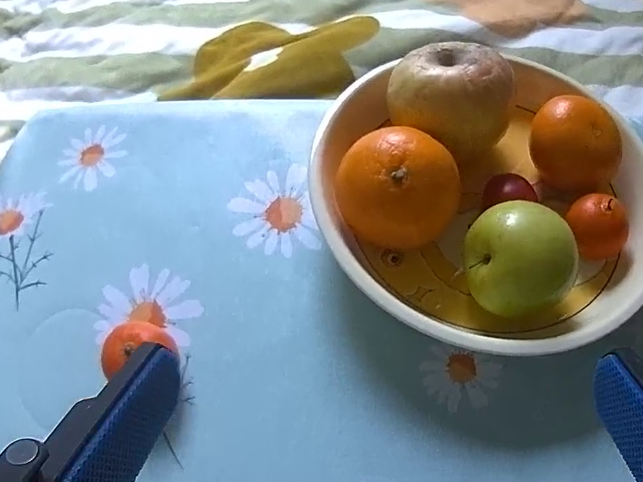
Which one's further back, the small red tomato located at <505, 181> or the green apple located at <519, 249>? the small red tomato
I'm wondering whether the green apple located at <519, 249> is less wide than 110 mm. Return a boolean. true
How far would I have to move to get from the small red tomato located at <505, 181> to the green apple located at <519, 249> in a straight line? 61 mm
